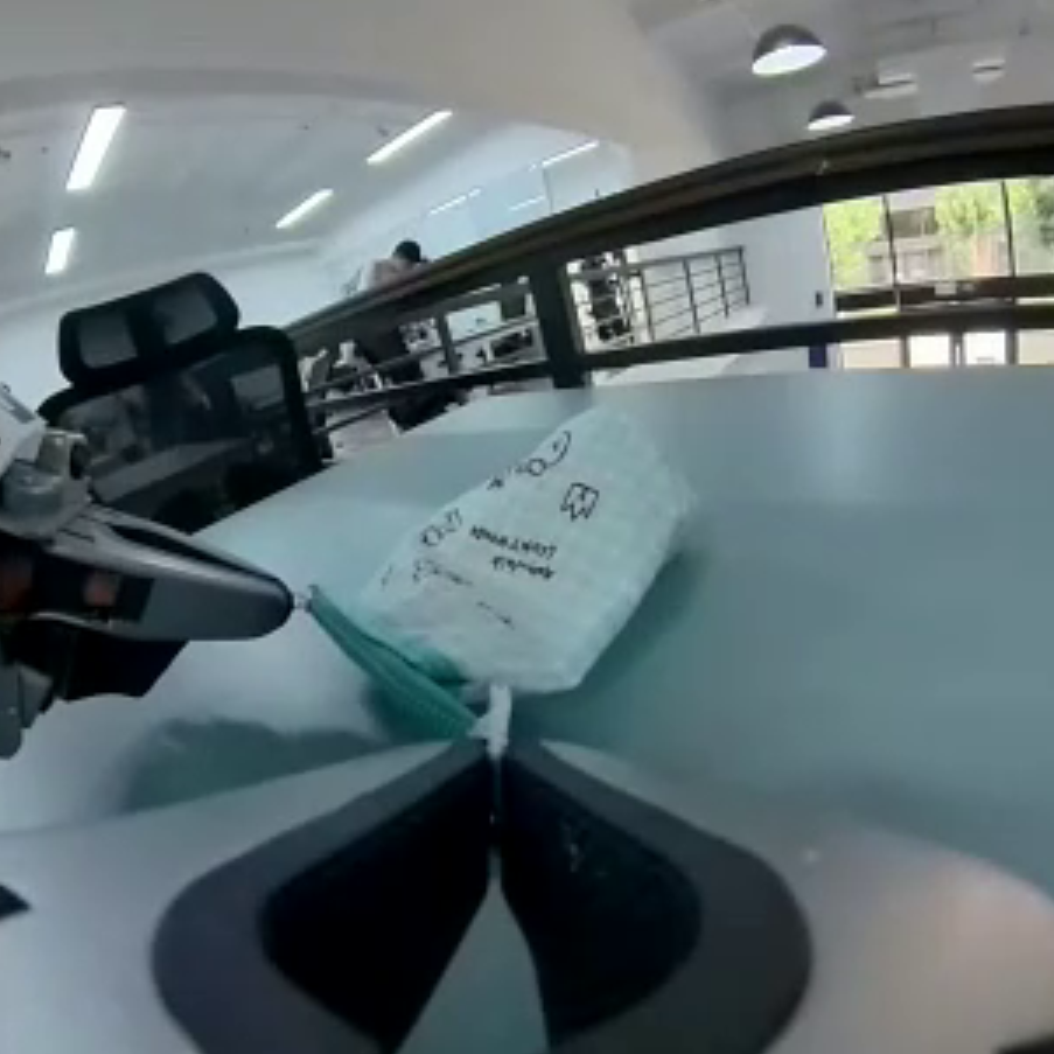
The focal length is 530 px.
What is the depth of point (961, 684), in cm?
14.5
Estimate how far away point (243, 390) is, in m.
1.022
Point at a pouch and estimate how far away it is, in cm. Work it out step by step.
Position in the image: (541, 537)
Edges: (379, 680), (680, 482)
Size in pixels = √((680 - 379)² + (680 - 482)²) = 360 px
True size ≈ 15.5 cm
Distance = focal length · true size / size in pixels = 530 · 15.5 / 360 = 22.8 cm
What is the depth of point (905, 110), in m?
4.099
